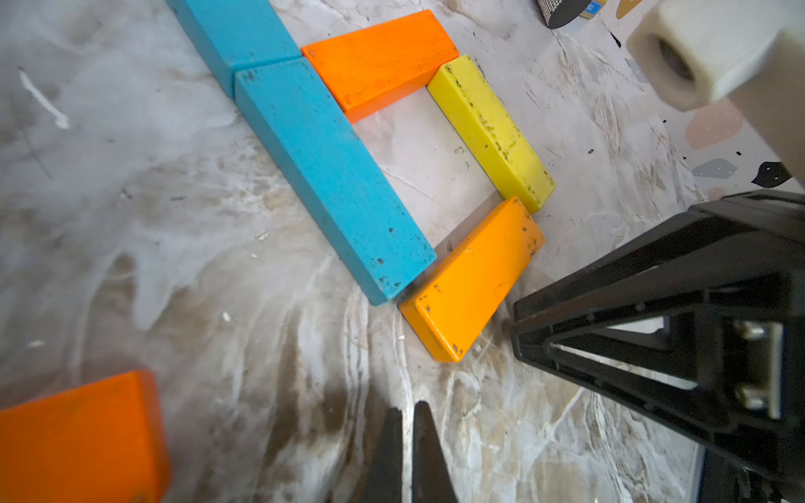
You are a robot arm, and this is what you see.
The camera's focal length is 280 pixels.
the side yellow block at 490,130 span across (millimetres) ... 30
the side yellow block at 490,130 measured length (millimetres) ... 88
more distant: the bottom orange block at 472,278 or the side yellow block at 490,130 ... side yellow block
